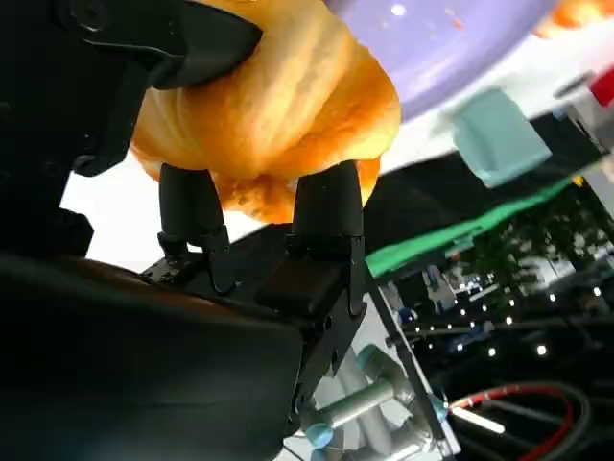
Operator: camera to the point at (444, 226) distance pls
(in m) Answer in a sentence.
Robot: The depth of the point at (444, 226) is 0.88 m.
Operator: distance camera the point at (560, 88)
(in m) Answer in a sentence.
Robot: The z-distance from the camera to the point at (560, 88) is 0.58 m.
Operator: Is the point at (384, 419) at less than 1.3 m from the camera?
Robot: no
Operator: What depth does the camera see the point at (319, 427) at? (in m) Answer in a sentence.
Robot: The point at (319, 427) is at a depth of 1.27 m.
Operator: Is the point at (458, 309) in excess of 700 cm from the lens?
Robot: no
